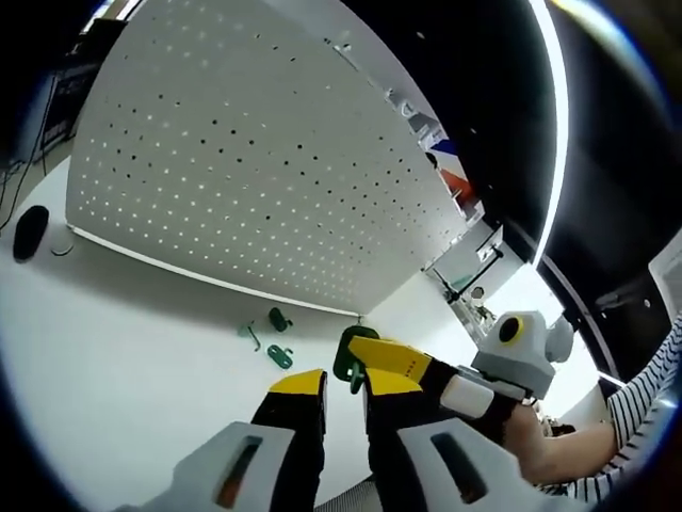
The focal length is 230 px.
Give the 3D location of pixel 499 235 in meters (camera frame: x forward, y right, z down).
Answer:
(1.767, 1.491, -0.278)

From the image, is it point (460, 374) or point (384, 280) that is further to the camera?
point (384, 280)

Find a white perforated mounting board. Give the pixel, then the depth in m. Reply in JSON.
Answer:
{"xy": [245, 160], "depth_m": 0.225}

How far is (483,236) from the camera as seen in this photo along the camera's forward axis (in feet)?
15.049

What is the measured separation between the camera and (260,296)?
39.9 centimetres

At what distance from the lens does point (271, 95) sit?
181 millimetres

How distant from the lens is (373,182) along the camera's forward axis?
315mm

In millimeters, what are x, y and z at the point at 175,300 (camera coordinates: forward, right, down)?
(256, -242, 52)

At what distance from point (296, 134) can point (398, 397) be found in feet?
0.860

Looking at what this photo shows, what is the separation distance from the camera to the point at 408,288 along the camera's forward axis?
120.3 cm

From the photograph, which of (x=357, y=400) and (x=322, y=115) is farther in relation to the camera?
(x=357, y=400)

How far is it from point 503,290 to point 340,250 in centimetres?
535.1

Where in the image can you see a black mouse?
[30, 229]

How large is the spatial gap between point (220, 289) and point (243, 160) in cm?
21.8

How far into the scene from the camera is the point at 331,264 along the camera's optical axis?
412 mm

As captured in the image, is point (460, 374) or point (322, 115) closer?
point (460, 374)

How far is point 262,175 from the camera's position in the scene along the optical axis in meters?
0.248

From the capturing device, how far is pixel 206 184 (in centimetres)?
22.3

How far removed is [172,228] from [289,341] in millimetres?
266
